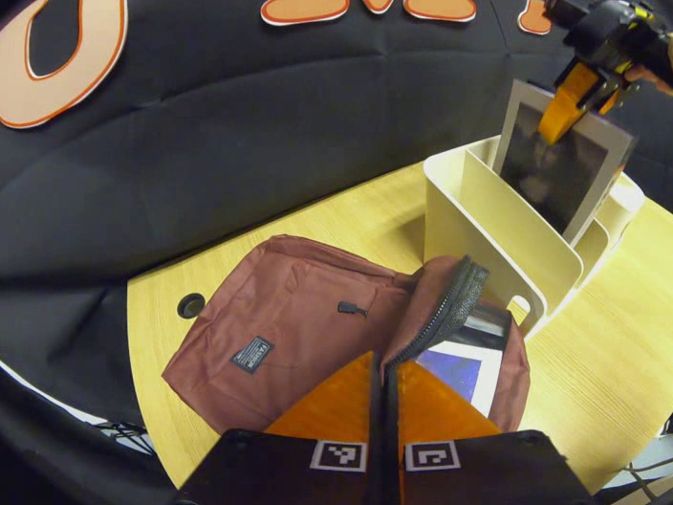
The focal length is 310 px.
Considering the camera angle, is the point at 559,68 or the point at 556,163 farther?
the point at 559,68

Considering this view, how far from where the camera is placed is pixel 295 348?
0.335m

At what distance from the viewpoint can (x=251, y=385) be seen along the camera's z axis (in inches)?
11.72

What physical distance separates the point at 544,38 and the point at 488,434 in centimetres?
85.6

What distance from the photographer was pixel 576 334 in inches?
12.90

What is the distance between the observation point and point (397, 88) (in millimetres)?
445

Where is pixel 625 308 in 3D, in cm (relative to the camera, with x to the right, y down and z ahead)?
(46.4, 11.7, 32.3)

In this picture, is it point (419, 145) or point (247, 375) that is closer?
point (247, 375)

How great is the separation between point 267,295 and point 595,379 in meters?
0.471

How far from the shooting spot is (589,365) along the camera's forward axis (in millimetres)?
291

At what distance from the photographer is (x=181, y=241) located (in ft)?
1.653

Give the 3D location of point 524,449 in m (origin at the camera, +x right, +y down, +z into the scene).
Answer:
(0.048, 0.063, 0.055)

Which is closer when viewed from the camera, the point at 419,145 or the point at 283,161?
the point at 283,161

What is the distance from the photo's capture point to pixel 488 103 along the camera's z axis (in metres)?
0.553

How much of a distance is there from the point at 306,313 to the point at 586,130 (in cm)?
38.9

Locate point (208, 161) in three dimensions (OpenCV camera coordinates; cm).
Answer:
(-19.6, -15.1, 41.4)

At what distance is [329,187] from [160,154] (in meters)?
0.322

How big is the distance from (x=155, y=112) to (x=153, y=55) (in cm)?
9.0

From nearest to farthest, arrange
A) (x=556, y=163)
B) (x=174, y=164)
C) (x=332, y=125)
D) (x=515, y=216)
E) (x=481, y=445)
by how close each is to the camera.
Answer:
(x=481, y=445) → (x=556, y=163) → (x=515, y=216) → (x=174, y=164) → (x=332, y=125)

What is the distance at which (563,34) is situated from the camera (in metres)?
0.420

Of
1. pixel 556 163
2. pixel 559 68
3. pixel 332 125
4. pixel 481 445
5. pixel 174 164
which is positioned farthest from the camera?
pixel 559 68

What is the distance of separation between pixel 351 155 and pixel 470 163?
0.231 metres

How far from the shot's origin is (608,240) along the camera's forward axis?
287mm
